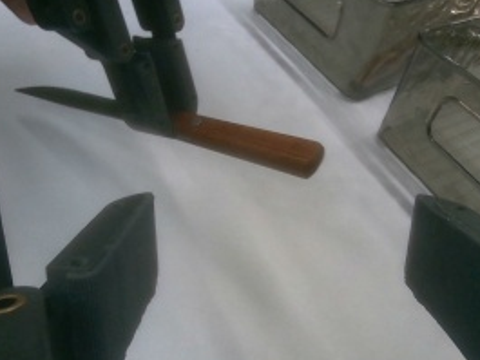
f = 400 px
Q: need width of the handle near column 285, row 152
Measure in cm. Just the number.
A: 1.5
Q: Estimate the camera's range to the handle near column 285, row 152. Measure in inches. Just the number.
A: 6.4
